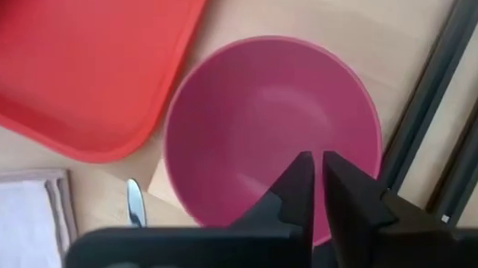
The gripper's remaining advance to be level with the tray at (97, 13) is 19.7 centimetres.
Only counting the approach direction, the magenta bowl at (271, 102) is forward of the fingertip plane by 14.7 centimetres.
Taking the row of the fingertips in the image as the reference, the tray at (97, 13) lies above it.
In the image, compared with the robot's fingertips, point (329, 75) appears higher.
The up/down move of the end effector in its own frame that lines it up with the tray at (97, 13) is 5.2 centimetres up.
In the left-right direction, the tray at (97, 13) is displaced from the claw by 18.8 centimetres to the left.
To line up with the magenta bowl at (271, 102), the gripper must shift left.
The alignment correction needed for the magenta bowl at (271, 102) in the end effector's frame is 2.2 centimetres to the left and 2.1 centimetres down.
